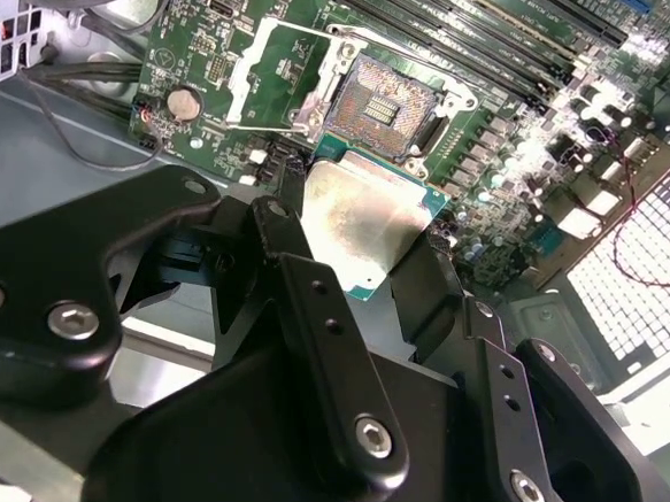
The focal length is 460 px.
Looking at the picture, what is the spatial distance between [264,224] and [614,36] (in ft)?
0.84

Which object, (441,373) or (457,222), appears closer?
(441,373)

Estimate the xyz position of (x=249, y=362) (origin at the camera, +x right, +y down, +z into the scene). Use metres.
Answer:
(-0.014, 0.019, 0.076)

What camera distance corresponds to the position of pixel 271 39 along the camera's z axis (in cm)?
26.1

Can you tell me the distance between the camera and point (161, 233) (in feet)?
0.30

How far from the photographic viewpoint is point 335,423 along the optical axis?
0.207 ft

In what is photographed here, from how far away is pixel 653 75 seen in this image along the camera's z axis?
27.0 centimetres

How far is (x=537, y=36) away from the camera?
25.7 centimetres

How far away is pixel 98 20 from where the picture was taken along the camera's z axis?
0.27m

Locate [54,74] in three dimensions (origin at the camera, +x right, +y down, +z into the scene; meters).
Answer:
(-0.177, -0.112, 0.278)

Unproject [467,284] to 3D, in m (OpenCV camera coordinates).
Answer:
(0.104, 0.026, 0.362)

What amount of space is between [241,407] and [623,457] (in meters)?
0.07

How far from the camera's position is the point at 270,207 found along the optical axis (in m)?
0.11

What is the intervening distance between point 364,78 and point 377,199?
0.505 feet

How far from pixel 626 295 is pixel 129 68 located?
1.099 feet

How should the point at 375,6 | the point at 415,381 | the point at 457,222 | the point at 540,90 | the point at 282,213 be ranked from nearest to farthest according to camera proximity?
the point at 415,381, the point at 282,213, the point at 375,6, the point at 540,90, the point at 457,222

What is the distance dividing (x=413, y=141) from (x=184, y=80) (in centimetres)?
14.9

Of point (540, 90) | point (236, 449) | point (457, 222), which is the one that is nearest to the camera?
point (236, 449)

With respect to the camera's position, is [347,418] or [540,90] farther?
[540,90]

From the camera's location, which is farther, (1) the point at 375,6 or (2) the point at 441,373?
(1) the point at 375,6

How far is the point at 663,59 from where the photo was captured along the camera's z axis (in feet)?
0.86

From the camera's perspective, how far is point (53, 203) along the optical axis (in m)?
0.23

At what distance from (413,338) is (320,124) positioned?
0.626 feet
